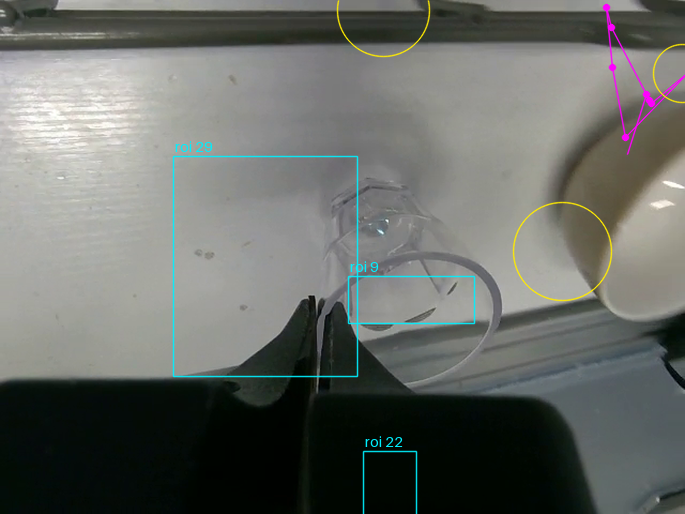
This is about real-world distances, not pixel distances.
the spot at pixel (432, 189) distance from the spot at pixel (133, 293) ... 16.3 centimetres
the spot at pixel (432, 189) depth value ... 22.1 centimetres
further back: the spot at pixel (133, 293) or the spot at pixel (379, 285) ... The spot at pixel (133, 293)
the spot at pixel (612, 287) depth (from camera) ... 22.9 centimetres
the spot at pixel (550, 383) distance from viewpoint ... 36.5 centimetres
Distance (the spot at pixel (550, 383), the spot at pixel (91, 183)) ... 37.3 centimetres
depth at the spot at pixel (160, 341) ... 23.1 centimetres
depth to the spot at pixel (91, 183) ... 17.4 centimetres
